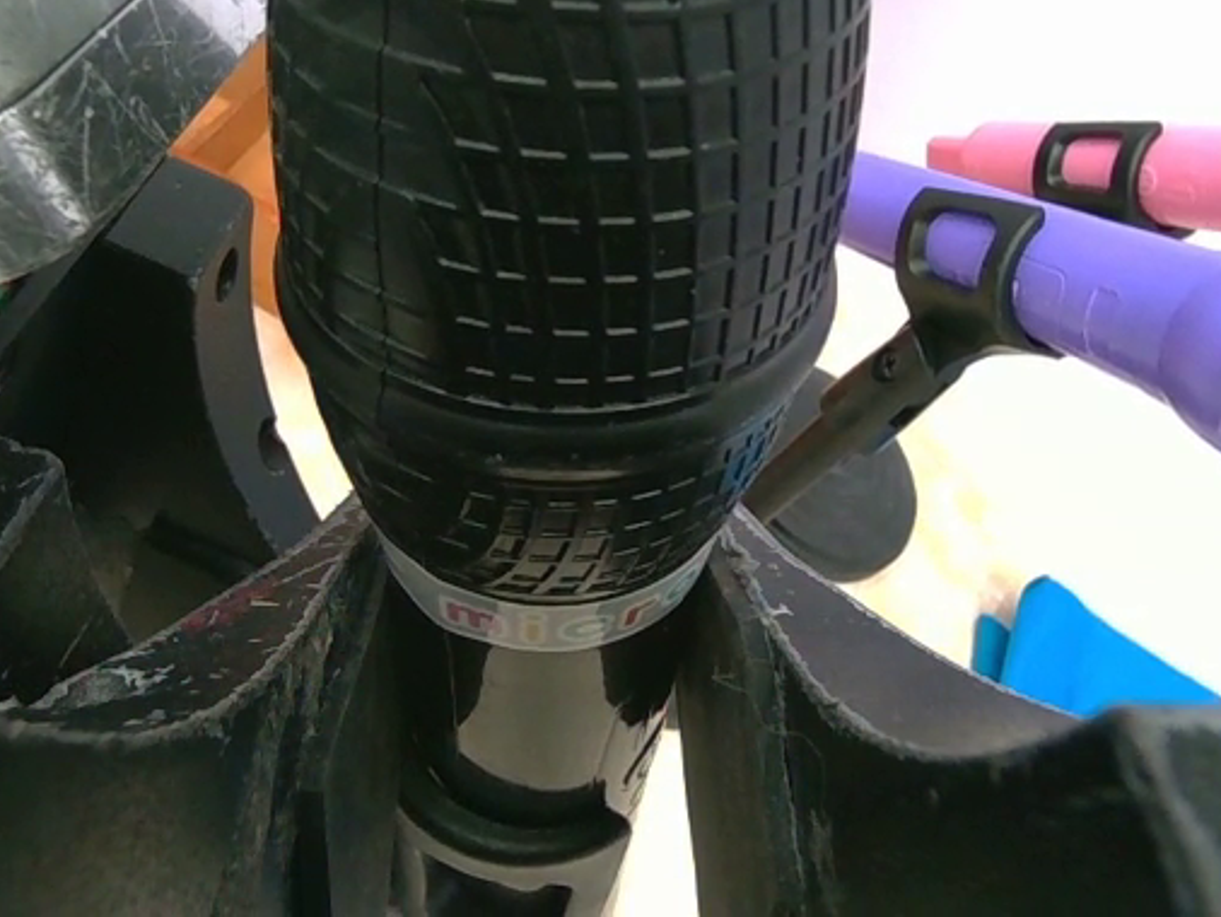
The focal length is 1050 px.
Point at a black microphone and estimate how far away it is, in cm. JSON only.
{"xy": [568, 170], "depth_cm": 6.9}
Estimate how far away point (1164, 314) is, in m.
0.23
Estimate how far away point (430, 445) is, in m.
0.08
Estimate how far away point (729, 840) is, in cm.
9.0
